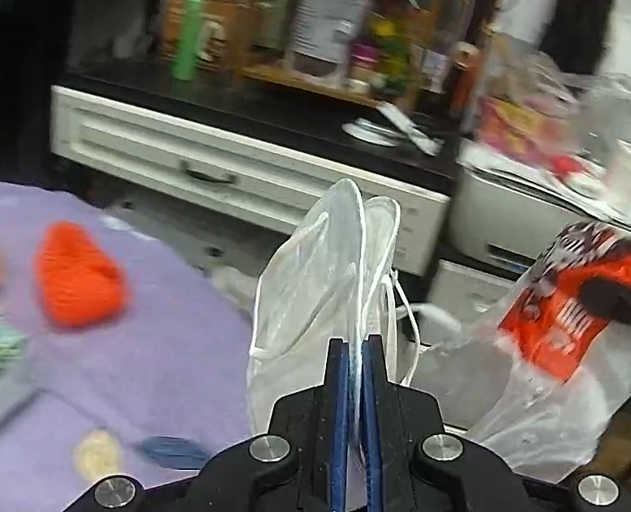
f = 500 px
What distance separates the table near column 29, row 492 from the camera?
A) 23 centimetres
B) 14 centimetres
A
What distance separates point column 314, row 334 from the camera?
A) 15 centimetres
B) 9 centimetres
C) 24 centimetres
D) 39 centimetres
A
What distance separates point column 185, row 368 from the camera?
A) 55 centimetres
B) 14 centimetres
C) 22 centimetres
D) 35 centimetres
D
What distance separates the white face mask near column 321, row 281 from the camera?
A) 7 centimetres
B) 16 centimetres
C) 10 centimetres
B
